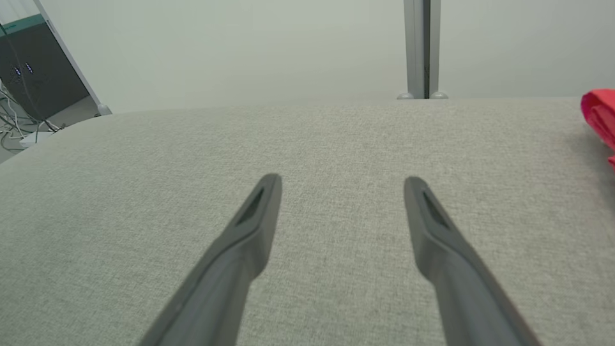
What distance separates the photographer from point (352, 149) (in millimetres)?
291

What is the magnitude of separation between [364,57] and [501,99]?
364mm

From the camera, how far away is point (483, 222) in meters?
0.188

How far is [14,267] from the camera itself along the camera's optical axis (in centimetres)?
26.6

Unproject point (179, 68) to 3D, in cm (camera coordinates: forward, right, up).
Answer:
(85.5, -33.4, 27.5)

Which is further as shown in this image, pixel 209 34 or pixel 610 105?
pixel 209 34

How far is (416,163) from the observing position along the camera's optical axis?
253 millimetres

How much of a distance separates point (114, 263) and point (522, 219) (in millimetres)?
284

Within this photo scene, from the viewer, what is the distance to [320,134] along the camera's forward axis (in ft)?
1.091

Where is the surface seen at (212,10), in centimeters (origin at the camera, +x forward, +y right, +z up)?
(71.6, -21.1, 36.4)

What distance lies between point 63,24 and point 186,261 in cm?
102.7

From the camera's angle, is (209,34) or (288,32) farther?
(209,34)

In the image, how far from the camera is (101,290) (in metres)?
0.224

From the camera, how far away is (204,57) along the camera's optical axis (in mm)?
803

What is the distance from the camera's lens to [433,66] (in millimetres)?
605

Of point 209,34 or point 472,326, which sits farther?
point 209,34

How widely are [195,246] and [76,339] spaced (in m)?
0.084

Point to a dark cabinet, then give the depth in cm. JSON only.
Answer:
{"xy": [22, 69], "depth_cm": 152.4}
